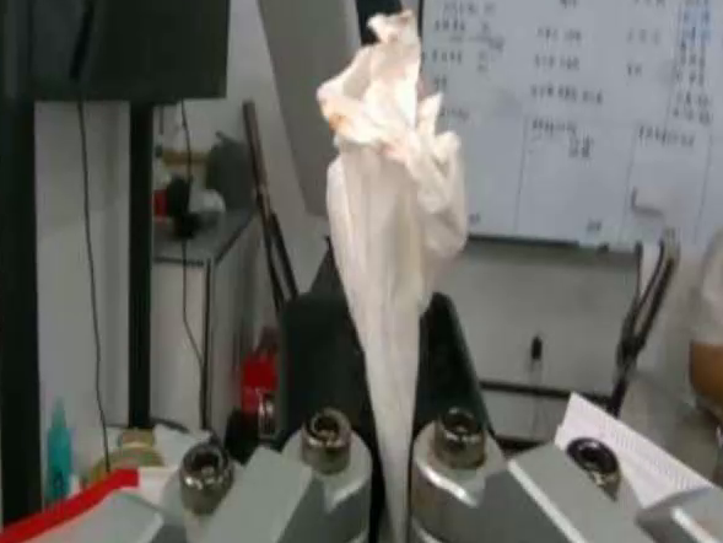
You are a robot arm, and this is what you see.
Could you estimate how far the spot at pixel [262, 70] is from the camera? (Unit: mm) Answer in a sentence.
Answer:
The depth of the spot at pixel [262, 70] is 2658 millimetres.
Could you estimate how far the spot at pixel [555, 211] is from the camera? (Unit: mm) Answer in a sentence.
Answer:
The depth of the spot at pixel [555, 211] is 2594 millimetres.
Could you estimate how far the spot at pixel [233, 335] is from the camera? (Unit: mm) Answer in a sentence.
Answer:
The depth of the spot at pixel [233, 335] is 2234 millimetres.
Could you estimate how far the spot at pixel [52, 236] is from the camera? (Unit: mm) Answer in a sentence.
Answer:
The depth of the spot at pixel [52, 236] is 974 millimetres.
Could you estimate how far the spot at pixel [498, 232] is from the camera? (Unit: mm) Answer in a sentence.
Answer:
The depth of the spot at pixel [498, 232] is 2593 millimetres.
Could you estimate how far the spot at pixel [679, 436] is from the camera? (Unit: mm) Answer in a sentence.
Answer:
The depth of the spot at pixel [679, 436] is 1800 millimetres.
